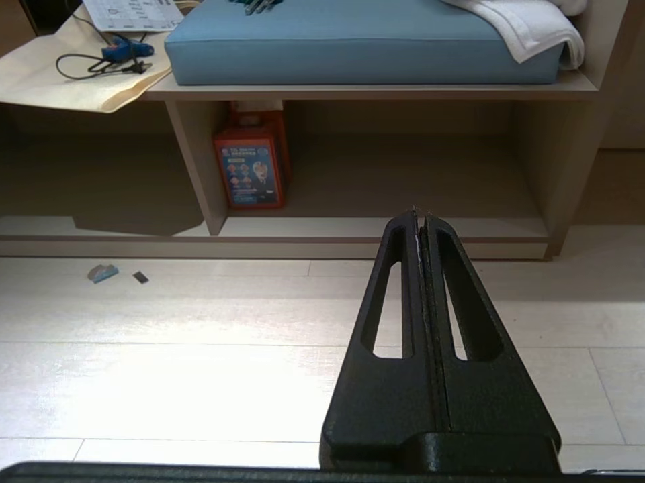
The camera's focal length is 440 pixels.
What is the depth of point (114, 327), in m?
0.917
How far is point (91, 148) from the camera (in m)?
1.318
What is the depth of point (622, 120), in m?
1.365
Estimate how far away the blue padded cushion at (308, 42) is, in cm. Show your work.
Physical size ≈ 59.1 cm
Edges: (166, 42), (503, 42)
Apparent size = 503 - 166 = 337 px
Distance = focal length · physical size / apparent size = 440 · 59.1 / 337 = 77.2 cm
